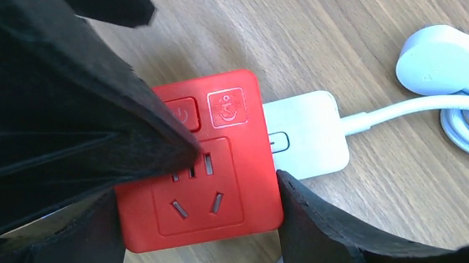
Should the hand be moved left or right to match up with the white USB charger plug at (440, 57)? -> Right
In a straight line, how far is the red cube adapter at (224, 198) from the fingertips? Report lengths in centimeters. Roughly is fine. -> About 3 cm
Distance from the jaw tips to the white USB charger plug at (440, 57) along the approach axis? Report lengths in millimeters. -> About 57 mm
